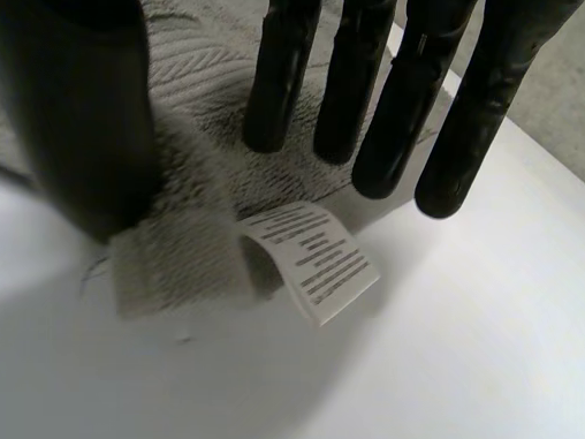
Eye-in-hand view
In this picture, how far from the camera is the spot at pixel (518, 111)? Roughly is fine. 0.55 meters
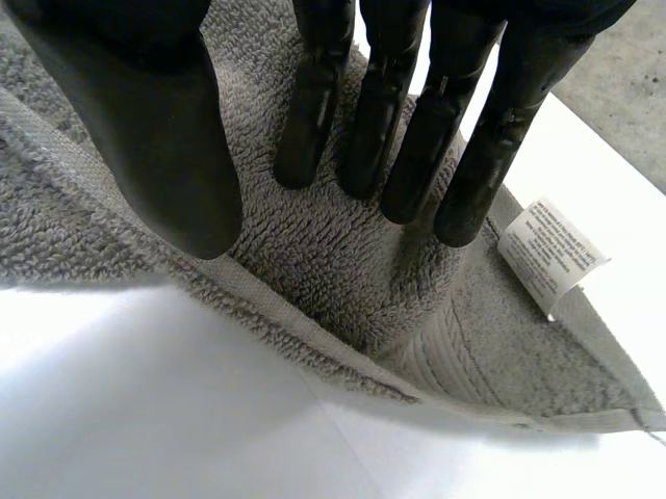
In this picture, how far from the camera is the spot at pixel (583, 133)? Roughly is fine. 0.49 meters
